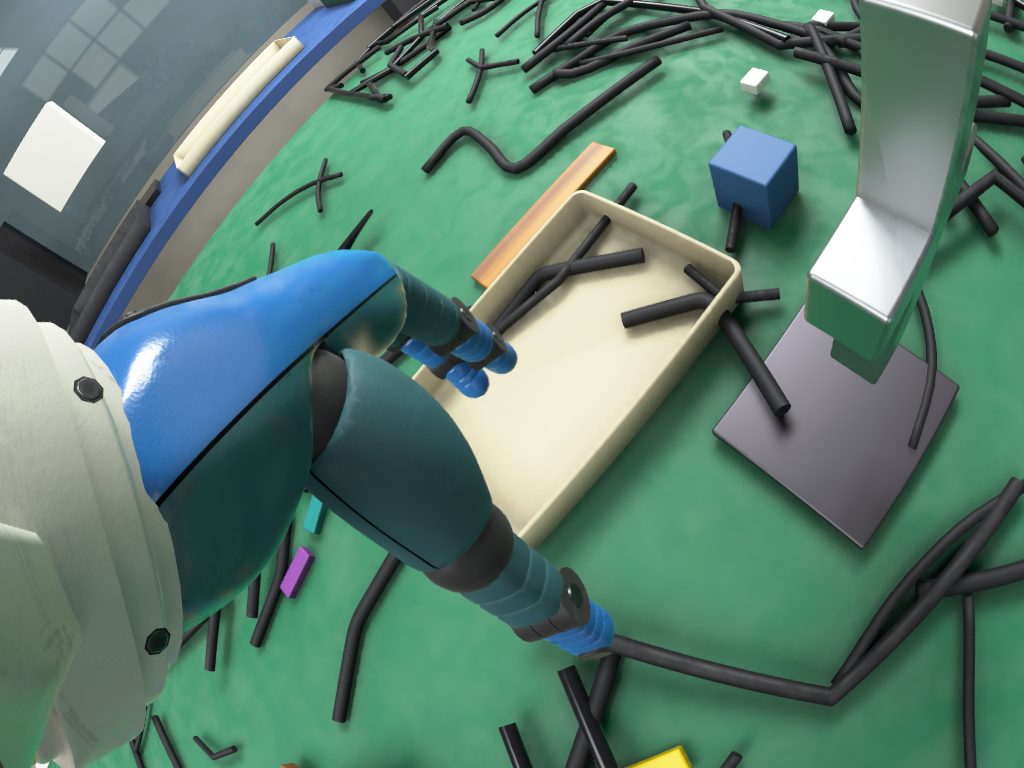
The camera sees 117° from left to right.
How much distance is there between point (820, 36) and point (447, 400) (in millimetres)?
512

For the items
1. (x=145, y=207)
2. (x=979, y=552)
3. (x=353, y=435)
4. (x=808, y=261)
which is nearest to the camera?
(x=353, y=435)

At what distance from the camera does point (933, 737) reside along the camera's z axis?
0.161 metres

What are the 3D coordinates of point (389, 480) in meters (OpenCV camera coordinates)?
(-0.021, 0.017, 0.084)

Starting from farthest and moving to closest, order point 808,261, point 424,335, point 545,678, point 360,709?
point 360,709 > point 808,261 > point 545,678 > point 424,335

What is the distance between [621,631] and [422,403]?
25.5 centimetres

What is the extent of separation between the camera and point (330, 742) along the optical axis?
13.17 inches

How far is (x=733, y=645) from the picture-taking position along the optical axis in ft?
0.805

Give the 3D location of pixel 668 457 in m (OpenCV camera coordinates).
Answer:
(0.100, 0.047, 0.309)

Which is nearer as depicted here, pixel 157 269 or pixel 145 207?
pixel 145 207

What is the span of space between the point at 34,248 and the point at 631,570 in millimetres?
2688

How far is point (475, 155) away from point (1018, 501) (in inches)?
23.18

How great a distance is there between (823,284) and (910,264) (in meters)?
0.026

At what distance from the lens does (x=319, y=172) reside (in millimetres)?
685

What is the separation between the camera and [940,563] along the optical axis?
20.1cm

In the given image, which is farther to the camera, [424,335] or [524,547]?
[424,335]

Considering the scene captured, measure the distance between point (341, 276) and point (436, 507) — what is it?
0.053m

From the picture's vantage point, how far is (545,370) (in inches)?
14.69

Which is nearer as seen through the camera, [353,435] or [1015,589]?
[353,435]

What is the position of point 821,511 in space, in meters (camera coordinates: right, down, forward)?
(0.175, 0.072, 0.241)

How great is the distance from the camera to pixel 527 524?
0.300 m

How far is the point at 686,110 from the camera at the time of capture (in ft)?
1.357

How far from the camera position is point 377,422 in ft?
0.272
